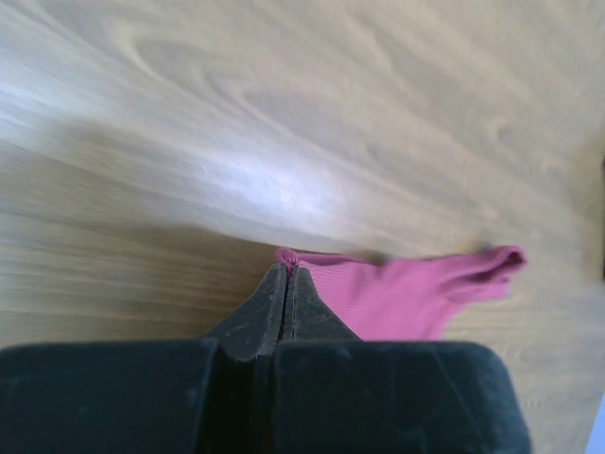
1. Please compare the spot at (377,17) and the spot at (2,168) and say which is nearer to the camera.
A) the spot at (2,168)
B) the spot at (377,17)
A) the spot at (2,168)
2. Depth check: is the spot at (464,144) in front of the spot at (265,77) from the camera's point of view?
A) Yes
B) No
B) No
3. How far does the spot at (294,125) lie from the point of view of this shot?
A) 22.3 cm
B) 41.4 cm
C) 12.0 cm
A) 22.3 cm
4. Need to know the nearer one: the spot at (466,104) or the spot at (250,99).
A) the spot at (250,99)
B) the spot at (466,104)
A) the spot at (250,99)
